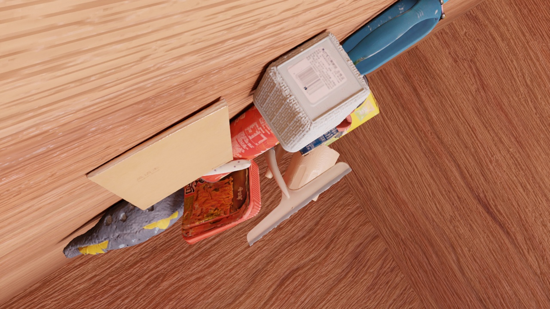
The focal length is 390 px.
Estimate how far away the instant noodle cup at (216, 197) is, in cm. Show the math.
Opposite edges: (182, 216), (260, 188)
Physical size ≈ 15.3 cm
Size in pixels = √((260 - 182)² + (216 - 188)²) = 83 px
Depth = focal length × physical size / size in pixels = 390 × 15.3 / 83 = 71.9 cm
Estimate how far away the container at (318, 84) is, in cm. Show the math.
Opposite edges: (264, 120), (352, 61)
Physical size ≈ 11.5 cm
Size in pixels = √((352 - 264)² + (120 - 61)²) = 106 px
Depth = focal length × physical size / size in pixels = 390 × 11.5 / 106 = 42.3 cm
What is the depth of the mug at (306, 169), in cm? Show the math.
Opposite edges: (269, 165), (334, 165)
Physical size ≈ 12.9 cm
Size in pixels = 334 - 269 = 65 px
Depth = focal length × physical size / size in pixels = 390 × 12.9 / 65 = 77.4 cm
